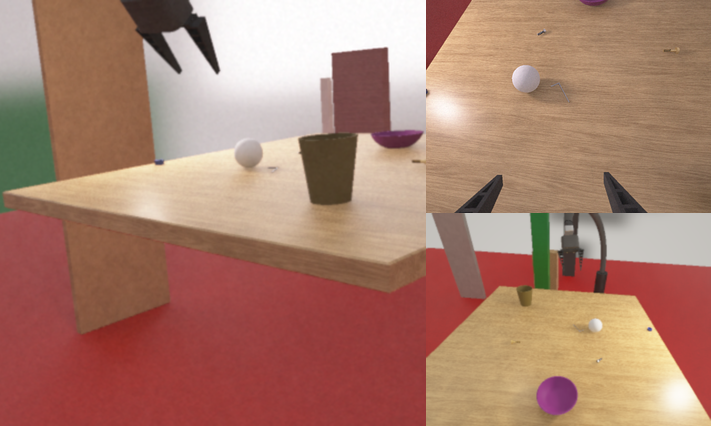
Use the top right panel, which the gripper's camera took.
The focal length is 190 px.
> In this picture, how far from the camera is the point at (x=661, y=167)? A rough figure will do.
approx. 32 centimeters
> What's the camera depth reading for the hex key located at (x=562, y=91)? A rough figure will do.
approx. 40 centimeters
> Looking at this photo, what's the depth of the ball located at (x=526, y=79)? A rough figure will do.
approx. 36 centimeters
> How far is the ball located at (x=526, y=79) to the bolt located at (x=675, y=50)? A rough figure will do.
approx. 33 centimeters
> Estimate the distance between the camera and the point at (x=586, y=163). A rough figure will do.
approx. 33 centimeters
> From the point at (x=586, y=163), how far is the hex key located at (x=562, y=91)? A rough figure will do.
approx. 15 centimeters
> What is the distance between the camera and the bolt located at (x=675, y=50)? A rough figure will do.
approx. 42 centimeters
